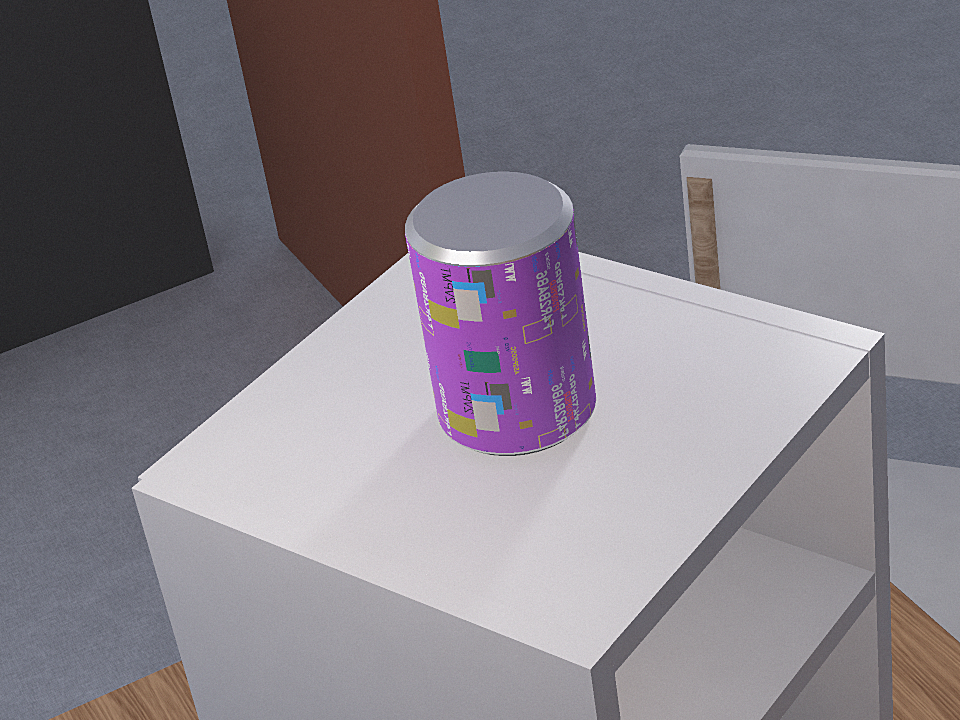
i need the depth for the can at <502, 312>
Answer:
89 centimetres
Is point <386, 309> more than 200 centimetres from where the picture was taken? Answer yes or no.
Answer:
no
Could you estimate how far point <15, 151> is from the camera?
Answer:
345 centimetres
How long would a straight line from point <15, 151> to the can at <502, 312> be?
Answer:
270 centimetres
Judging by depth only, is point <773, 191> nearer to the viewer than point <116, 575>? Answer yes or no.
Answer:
yes
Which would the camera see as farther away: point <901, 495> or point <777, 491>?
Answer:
point <901, 495>
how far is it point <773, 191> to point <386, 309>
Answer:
119 centimetres
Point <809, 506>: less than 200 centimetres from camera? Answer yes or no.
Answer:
yes
